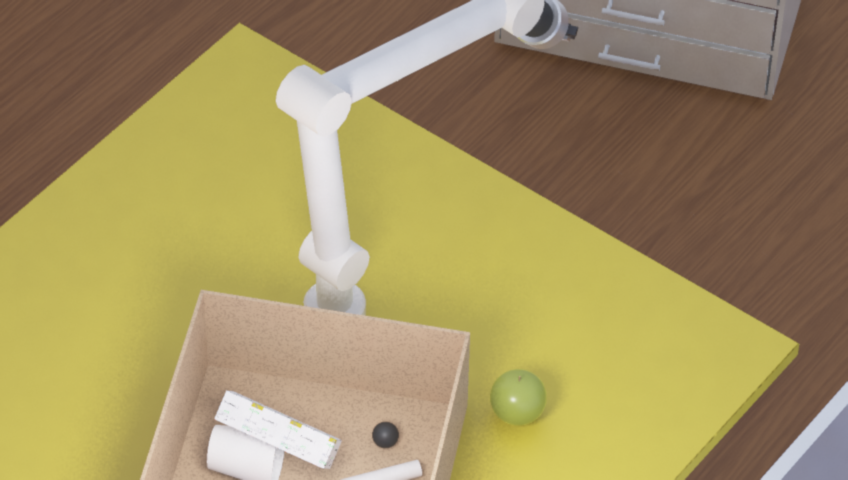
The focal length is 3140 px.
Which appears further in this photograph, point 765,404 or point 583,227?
point 765,404

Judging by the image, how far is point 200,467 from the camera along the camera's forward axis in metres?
4.584

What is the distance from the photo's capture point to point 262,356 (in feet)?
15.322

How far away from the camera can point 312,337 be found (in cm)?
461.4

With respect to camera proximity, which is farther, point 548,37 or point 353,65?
point 548,37

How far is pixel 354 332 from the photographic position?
4586 millimetres

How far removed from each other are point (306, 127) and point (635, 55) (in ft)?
6.077

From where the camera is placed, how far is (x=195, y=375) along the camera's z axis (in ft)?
15.165

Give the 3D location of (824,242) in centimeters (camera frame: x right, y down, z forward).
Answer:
(75.2, 0.5, 590.5)

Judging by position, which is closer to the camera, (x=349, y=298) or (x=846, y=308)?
(x=349, y=298)

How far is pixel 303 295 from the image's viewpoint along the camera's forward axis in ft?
15.775

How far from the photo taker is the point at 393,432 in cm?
458.8

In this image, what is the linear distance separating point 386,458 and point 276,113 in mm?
721

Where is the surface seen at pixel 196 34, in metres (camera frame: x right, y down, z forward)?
(-0.452, -0.409, 6.248)

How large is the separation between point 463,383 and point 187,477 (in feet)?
1.392

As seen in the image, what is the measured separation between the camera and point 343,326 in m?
4.581

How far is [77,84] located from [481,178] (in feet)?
4.670
